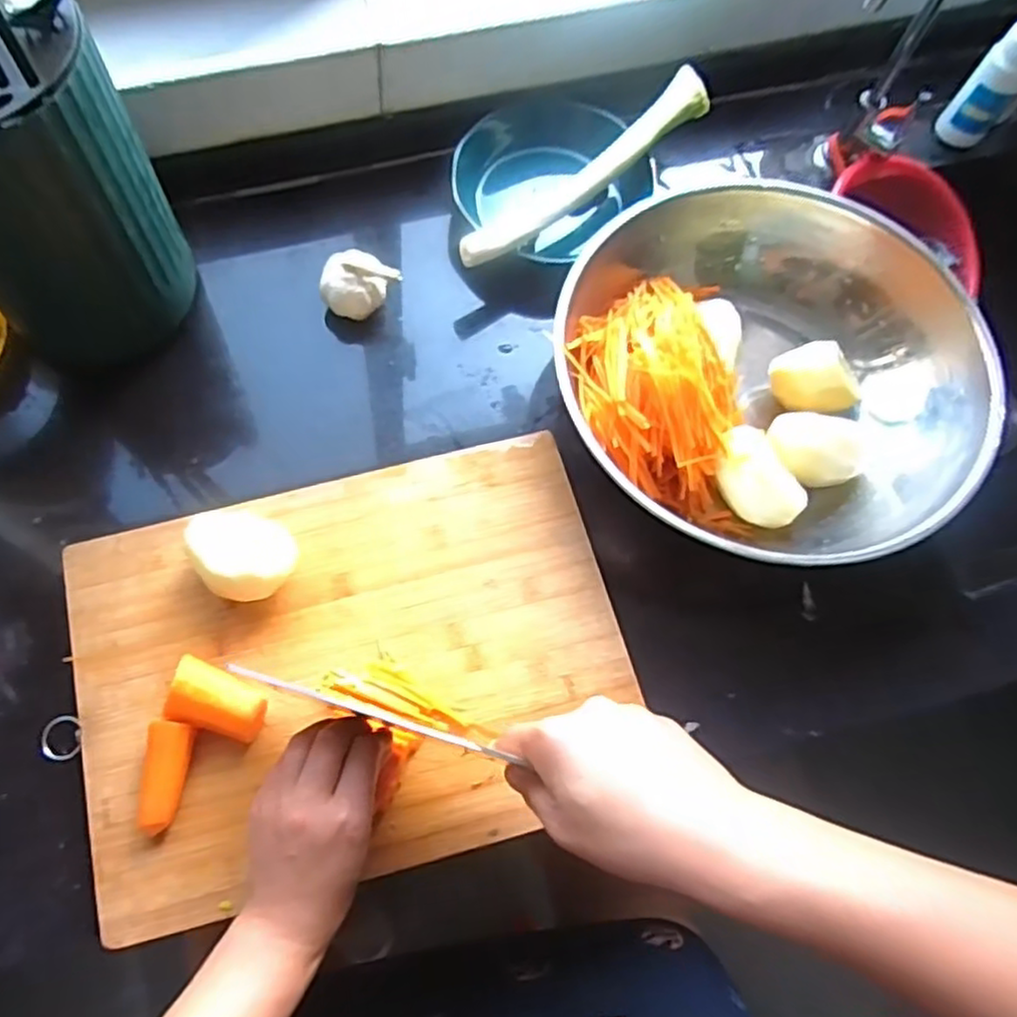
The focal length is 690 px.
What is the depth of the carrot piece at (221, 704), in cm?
44.8
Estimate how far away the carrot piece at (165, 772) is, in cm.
44.6
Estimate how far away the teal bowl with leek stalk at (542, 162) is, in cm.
59.6
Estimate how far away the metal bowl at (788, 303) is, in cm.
52.3
